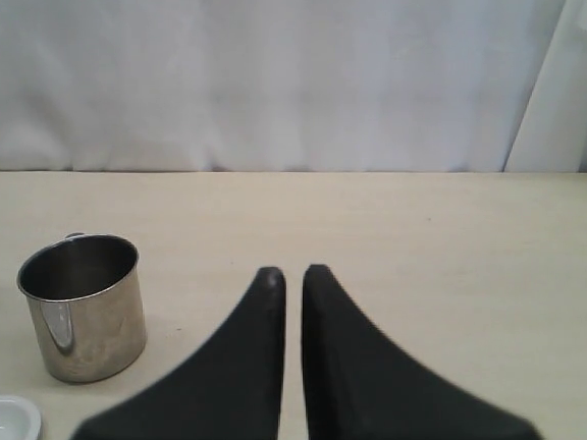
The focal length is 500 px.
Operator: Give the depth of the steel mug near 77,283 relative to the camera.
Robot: Somewhere near 16.4 inches.
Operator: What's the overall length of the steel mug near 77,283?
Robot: 4.4 inches or so.
